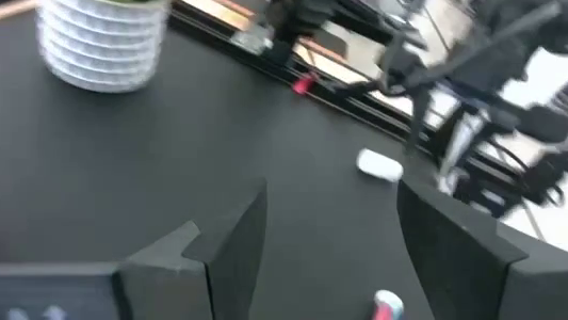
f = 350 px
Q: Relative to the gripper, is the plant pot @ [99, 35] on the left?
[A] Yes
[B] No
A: A
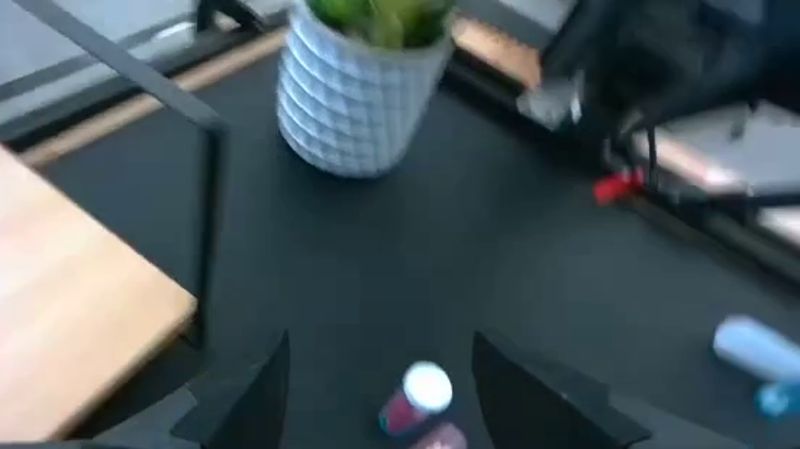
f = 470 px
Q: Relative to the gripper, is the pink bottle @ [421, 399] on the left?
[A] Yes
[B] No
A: B
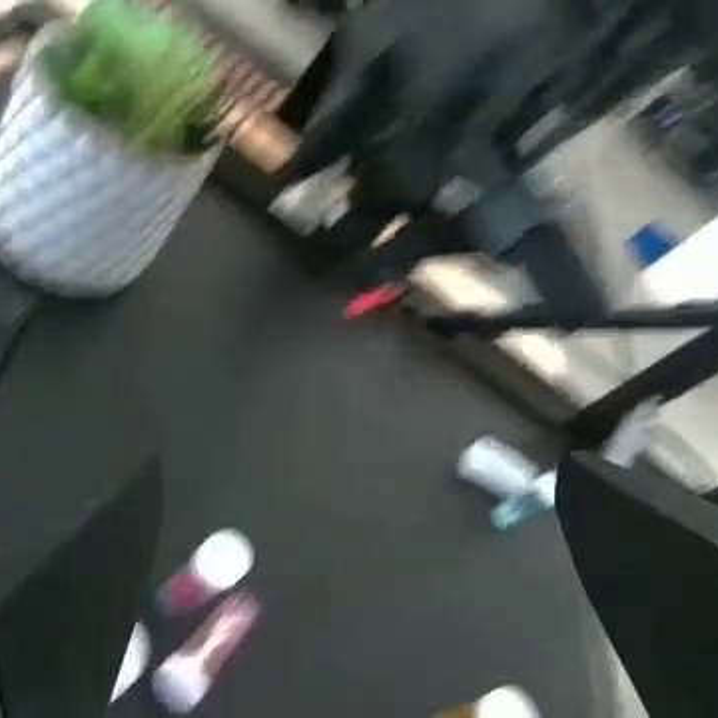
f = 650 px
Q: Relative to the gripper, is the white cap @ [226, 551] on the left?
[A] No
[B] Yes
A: B
